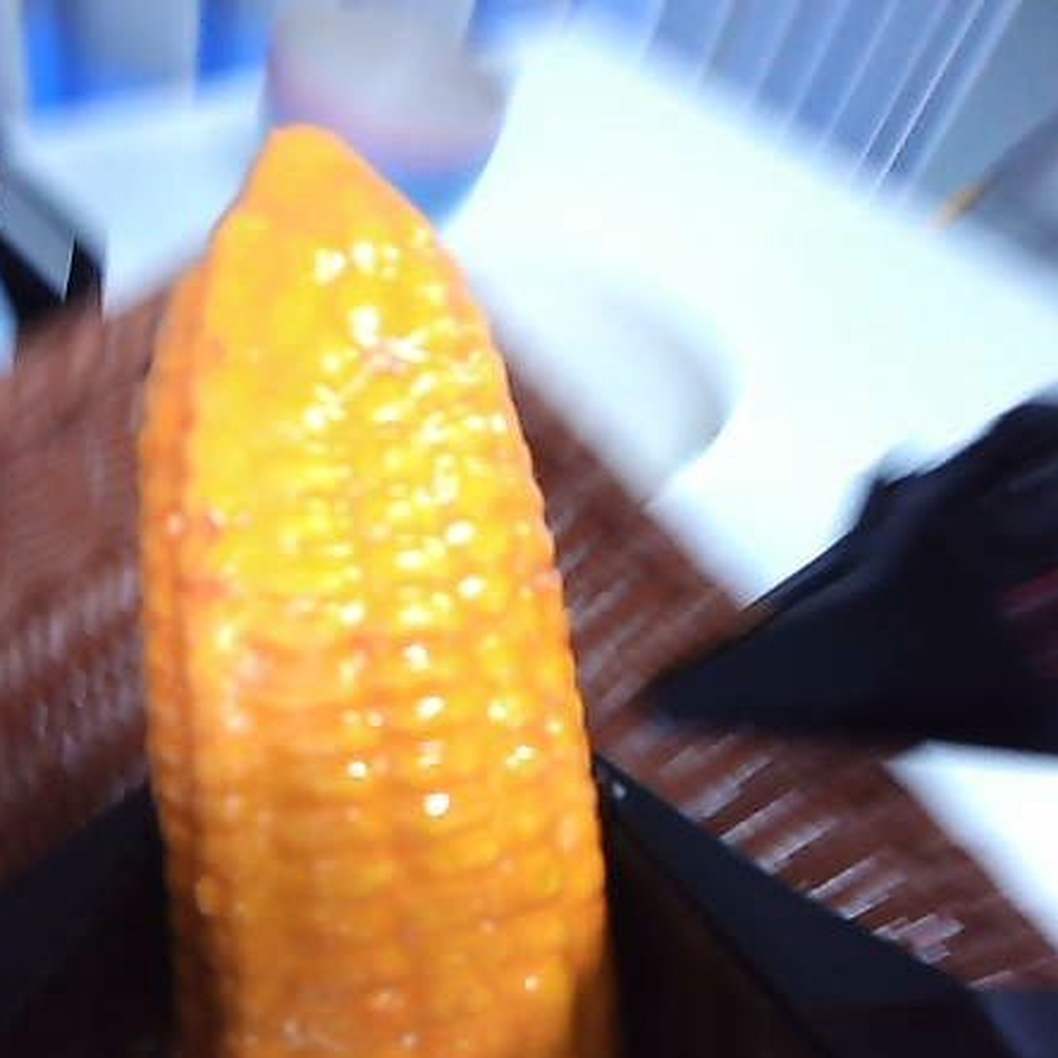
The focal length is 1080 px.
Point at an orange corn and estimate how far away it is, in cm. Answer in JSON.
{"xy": [368, 753], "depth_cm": 8.6}
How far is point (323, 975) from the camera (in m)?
0.08
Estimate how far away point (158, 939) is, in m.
0.09
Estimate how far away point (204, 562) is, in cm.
9.0
